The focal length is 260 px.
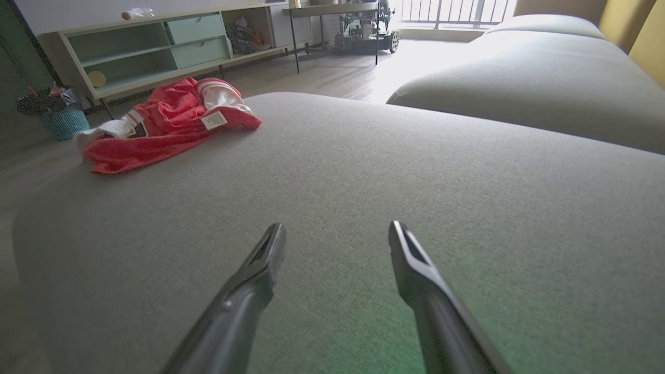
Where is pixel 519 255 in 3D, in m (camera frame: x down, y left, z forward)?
(0.029, -0.117, 0.158)

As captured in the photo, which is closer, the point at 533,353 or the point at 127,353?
the point at 533,353

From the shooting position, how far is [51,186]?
31.8 centimetres

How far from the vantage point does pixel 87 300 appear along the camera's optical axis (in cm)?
18.7

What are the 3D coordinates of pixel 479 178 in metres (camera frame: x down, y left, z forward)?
(-0.026, -0.126, 0.220)

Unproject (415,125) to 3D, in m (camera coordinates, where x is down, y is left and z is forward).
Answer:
(-0.104, -0.104, 0.322)

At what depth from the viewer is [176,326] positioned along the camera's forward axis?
15.9 centimetres

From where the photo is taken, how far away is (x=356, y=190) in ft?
0.729

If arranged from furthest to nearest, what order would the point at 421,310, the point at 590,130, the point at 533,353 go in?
1. the point at 590,130
2. the point at 533,353
3. the point at 421,310

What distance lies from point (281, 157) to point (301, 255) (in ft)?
0.460

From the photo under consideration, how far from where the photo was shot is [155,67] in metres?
1.930

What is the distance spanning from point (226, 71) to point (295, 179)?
9.181 feet

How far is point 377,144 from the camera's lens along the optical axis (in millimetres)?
283

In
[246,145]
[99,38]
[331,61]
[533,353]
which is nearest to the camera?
[533,353]

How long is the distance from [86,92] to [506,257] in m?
2.338

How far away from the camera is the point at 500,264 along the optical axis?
155mm

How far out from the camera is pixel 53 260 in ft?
0.730

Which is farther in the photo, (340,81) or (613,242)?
(340,81)

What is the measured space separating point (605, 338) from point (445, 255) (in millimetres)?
84

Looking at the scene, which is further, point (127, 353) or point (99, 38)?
point (99, 38)

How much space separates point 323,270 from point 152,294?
122mm

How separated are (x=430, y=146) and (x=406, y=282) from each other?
22.6 cm

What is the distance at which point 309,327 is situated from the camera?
144 millimetres
